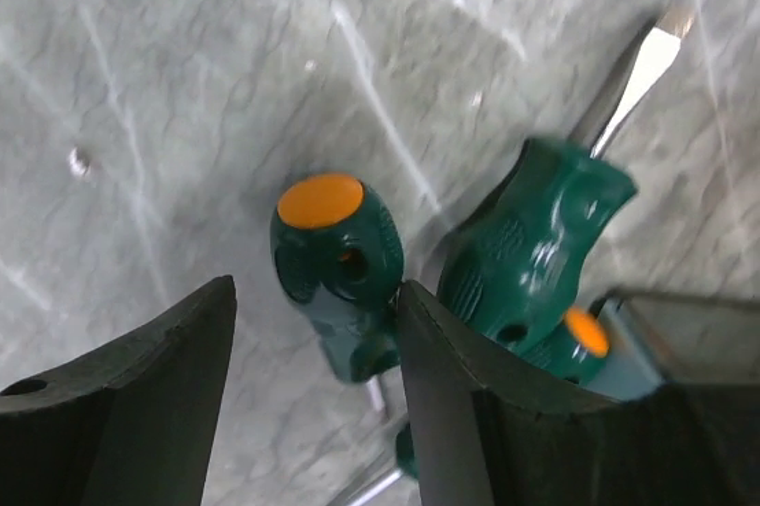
**Question:** Sideways adjustment for the green-handled screwdriver seen at (515, 263), in mm? Just the number. Use signs: + is right.
**Answer:** 52

